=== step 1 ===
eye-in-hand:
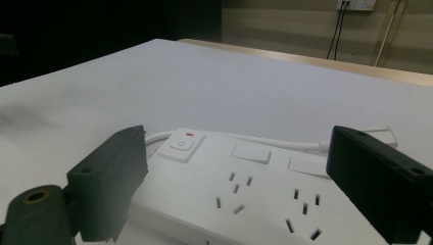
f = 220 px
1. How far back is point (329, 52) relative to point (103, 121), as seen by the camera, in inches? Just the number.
42.2
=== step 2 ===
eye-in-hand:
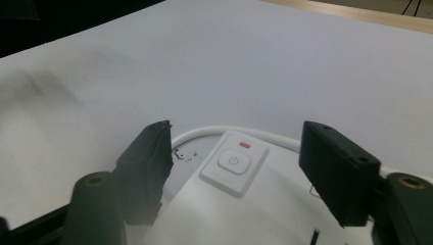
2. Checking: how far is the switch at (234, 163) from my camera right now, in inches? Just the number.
5.2
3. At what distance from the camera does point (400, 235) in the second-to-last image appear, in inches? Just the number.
2.5
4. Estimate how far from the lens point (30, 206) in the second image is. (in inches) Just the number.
6.1
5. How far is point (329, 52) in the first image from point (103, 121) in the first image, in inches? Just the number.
56.1
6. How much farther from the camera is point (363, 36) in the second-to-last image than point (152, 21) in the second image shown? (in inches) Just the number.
32.1
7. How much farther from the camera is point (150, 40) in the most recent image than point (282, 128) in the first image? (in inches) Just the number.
3.7
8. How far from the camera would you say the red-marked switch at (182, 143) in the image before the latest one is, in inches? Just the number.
7.5
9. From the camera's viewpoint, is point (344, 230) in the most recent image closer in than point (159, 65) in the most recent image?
Yes.
